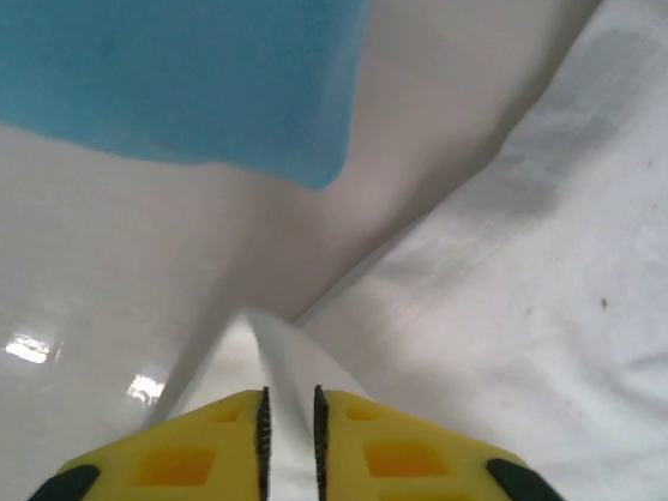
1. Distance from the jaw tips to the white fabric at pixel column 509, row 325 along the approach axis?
6.2 cm
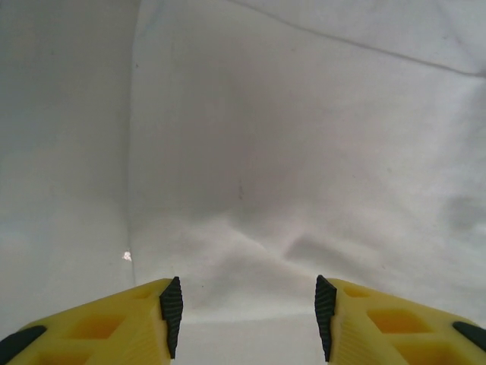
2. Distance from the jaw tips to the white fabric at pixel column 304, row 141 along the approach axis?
5.3 cm
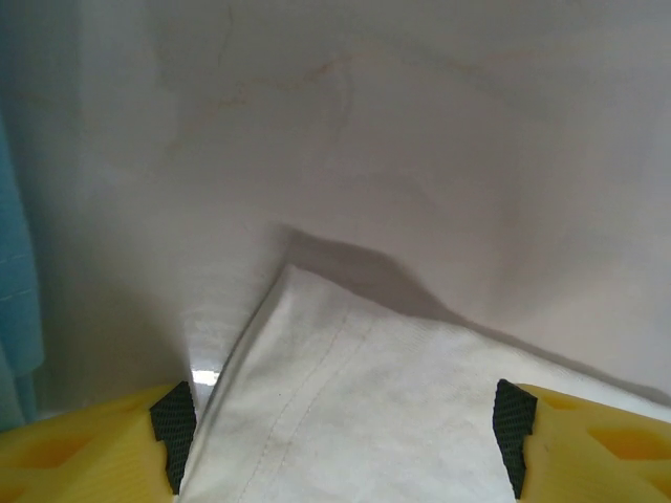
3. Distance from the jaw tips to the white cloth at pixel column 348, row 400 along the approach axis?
1.1 cm
